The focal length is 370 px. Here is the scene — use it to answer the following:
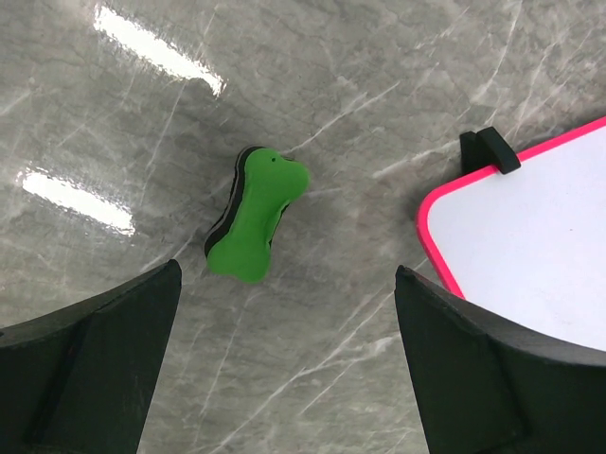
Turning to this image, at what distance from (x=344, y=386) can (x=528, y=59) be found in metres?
0.265

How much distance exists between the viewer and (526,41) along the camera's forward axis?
23.9 centimetres

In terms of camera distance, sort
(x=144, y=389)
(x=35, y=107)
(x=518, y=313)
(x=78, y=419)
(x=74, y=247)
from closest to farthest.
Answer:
1. (x=78, y=419)
2. (x=144, y=389)
3. (x=35, y=107)
4. (x=74, y=247)
5. (x=518, y=313)

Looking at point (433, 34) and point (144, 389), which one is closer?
point (144, 389)

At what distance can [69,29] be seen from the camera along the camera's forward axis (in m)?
0.169

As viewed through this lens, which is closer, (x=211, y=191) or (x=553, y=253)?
(x=211, y=191)

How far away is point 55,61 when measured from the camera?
0.171 meters

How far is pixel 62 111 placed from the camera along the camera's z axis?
7.00 inches

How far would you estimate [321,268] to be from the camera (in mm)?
246

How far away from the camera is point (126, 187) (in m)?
0.196

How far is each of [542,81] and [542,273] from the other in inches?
5.17

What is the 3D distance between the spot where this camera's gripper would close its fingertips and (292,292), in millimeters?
99

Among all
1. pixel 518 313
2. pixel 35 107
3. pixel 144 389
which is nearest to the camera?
pixel 144 389

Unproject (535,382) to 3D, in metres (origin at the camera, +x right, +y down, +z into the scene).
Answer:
(0.039, 0.025, 0.061)

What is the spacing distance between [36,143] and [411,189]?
21.5 cm

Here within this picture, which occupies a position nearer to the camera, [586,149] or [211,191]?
[211,191]

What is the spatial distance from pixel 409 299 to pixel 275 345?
0.485 ft

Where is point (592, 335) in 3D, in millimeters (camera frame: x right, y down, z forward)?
(198, 72, 249)

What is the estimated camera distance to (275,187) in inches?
7.83

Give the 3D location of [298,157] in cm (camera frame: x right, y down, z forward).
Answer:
(-0.2, -4.2, 21.9)

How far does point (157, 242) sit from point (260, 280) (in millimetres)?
67

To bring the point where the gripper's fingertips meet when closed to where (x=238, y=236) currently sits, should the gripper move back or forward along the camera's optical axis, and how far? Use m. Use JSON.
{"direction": "forward", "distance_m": 0.051}

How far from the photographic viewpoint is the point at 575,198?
0.242 metres

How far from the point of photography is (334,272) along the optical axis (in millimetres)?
250

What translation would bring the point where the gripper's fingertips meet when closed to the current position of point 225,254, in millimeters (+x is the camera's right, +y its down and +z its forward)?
(-35, -4, 53)

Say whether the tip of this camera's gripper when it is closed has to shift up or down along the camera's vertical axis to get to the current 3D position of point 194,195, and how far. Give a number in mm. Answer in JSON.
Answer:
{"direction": "up", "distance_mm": 37}

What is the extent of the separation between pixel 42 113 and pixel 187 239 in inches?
3.66
